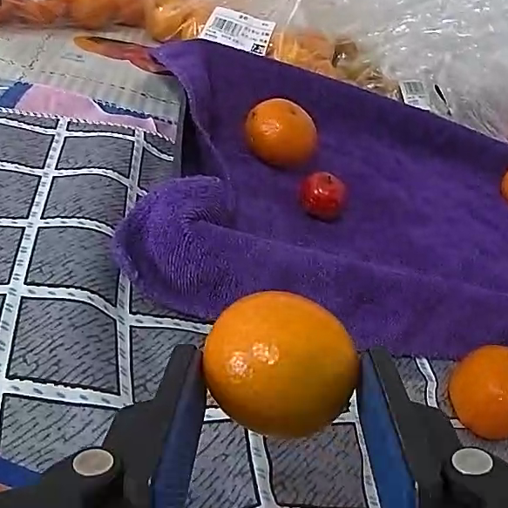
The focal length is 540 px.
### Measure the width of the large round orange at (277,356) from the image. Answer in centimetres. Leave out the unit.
3.3

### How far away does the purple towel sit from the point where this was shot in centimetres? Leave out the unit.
28.5

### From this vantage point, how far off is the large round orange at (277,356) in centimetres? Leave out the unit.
10.4

